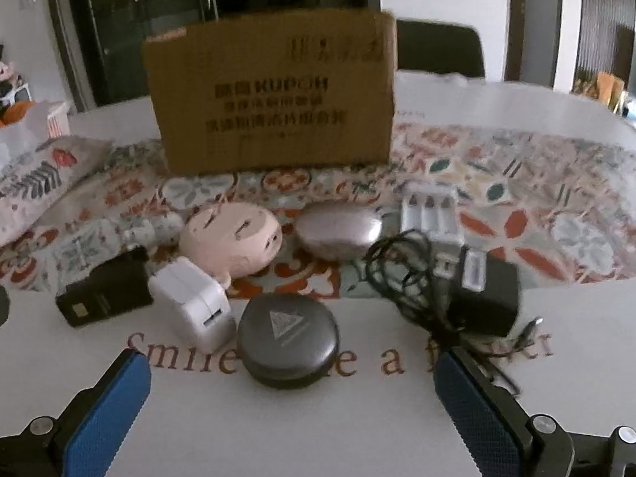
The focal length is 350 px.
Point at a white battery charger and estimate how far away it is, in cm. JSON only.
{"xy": [193, 302], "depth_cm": 16.9}
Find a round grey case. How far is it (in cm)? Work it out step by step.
Pixel: (287, 340)
Edge pixels: (237, 340), (338, 340)
Size in the image = 338 - 237 = 101 px
Real size ≈ 5.1 cm
Distance from the camera = focal length × real size / size in the image = 350 × 5.1 / 101 = 17.7 cm
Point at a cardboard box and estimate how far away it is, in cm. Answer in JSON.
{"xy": [296, 87], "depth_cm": 27.5}
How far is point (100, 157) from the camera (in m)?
0.411
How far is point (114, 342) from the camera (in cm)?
20.4
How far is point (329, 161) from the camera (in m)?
0.327
